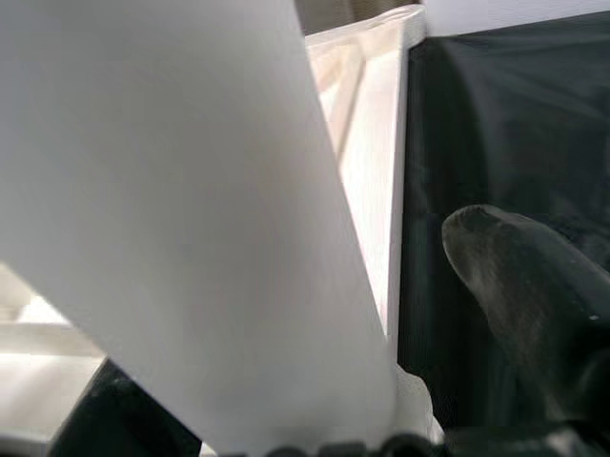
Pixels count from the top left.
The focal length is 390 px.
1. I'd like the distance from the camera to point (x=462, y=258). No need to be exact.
About 10 centimetres
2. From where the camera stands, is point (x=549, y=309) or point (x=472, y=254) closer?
Point (x=549, y=309)
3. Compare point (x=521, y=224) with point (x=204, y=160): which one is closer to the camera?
Point (x=204, y=160)
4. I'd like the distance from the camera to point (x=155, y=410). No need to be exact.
About 6 centimetres
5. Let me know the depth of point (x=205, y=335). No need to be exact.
About 5 centimetres
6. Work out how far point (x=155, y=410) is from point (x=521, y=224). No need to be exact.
About 7 centimetres
